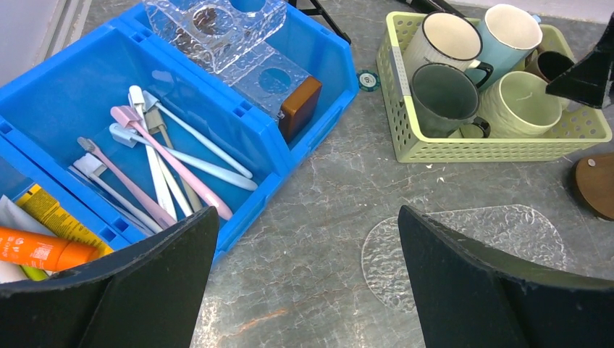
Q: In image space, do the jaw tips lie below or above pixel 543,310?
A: above
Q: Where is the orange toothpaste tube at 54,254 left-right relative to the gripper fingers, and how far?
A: left 0.226m
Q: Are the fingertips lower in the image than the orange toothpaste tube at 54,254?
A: no
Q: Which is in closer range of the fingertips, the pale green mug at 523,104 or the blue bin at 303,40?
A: the blue bin
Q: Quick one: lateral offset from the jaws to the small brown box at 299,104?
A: left 0.011m
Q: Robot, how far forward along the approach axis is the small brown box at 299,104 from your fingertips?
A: 0.210m
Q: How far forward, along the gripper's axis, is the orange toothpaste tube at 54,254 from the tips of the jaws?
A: 0.042m
